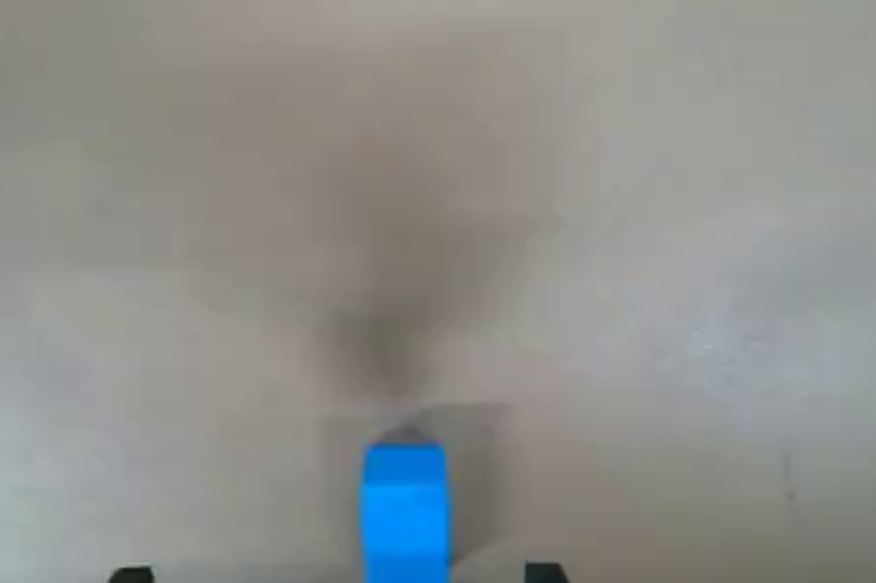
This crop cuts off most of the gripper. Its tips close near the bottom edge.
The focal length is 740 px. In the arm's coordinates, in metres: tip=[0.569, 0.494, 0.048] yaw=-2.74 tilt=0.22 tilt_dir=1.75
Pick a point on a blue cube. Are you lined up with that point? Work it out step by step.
Blue cube: pixel (403, 532)
Where the gripper would land: (361, 481)
Error right in the picture: about 0.011 m
Error up in the picture: about 0.004 m
Picture right, in the arm's axes = (cos(yaw), sin(yaw)) = (cos(-2.74), sin(-2.74)) = (-0.920, -0.391)
Picture up, in the arm's axes = (-sin(yaw), cos(yaw)) = (0.391, -0.920)
Move = error right * picture right + error up * picture up = 0.011 * (-0.920, -0.391) + 0.004 * (0.391, -0.920) = (-0.009, -0.008) m
New position = tip + move = (0.569, 0.494) + (-0.009, -0.008) = (0.560, 0.486) m
Distance to move = sqrt((-0.009)^2 + (-0.008)^2) = 0.012 m
Lined up (within 0.02 m)? 0.012 < 0.02, so yes
